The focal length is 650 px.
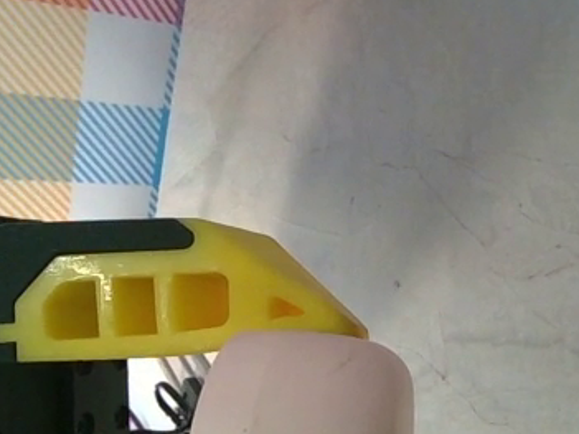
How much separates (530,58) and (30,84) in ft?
1.656

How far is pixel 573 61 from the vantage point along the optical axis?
25.0 cm

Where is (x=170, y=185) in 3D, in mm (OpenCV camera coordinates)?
(-116, -30, 634)

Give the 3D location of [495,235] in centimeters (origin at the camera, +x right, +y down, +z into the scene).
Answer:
(8.9, 0.8, 28.0)

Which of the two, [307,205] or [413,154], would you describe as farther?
[307,205]

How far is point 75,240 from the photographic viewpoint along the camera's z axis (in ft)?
0.387

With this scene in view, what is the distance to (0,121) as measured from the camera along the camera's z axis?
62.7cm

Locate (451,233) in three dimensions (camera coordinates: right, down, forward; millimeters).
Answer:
(75, 8, 303)

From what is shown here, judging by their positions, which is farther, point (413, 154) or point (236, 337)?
point (413, 154)

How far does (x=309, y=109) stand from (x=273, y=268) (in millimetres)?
308

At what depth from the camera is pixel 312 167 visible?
41.0 centimetres

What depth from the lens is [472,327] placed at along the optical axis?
29.0 cm

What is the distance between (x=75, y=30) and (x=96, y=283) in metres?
0.571

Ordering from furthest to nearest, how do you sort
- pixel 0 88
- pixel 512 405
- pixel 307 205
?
pixel 0 88, pixel 307 205, pixel 512 405

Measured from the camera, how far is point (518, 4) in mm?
273

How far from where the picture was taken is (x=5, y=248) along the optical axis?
4.68 inches

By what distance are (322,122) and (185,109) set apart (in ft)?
0.778

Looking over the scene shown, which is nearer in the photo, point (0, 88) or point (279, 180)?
point (279, 180)

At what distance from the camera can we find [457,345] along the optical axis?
29.7 cm

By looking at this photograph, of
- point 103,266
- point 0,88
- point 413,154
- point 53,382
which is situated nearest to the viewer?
point 103,266

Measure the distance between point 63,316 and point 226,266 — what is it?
0.032 metres

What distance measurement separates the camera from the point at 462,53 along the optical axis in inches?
11.83

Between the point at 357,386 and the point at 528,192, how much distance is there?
0.665ft
